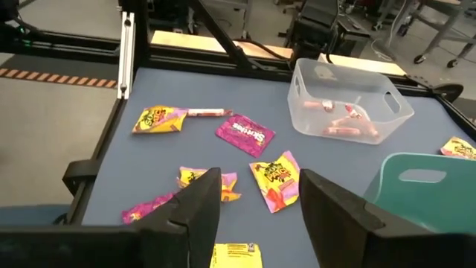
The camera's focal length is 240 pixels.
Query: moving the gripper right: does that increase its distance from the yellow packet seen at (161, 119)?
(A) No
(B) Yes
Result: (B) Yes
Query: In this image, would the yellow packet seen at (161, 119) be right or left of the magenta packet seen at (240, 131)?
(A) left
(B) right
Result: (A) left
